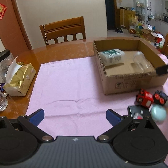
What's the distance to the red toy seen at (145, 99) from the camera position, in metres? 0.220 meters
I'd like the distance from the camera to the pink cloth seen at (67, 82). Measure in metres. 0.330 meters
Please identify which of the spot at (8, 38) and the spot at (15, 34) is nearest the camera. The spot at (8, 38)
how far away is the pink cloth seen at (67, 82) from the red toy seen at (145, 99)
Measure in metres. 0.252 meters
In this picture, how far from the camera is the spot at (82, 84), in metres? 0.319 meters
